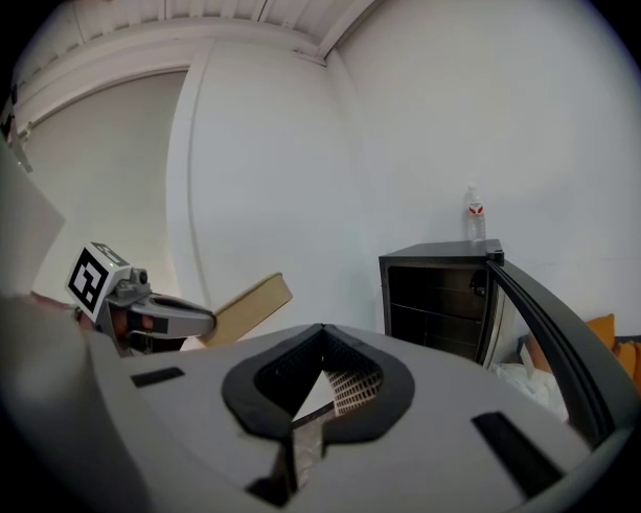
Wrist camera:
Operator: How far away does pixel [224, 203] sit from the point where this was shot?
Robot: 58.8 centimeters
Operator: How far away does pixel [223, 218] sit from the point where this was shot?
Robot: 58.9 centimeters
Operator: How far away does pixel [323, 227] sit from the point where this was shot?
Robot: 82.3 centimeters
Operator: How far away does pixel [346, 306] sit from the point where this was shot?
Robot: 90.1 centimeters
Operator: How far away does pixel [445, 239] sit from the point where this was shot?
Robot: 61.6 centimeters
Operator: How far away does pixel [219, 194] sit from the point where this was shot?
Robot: 57.5 centimeters
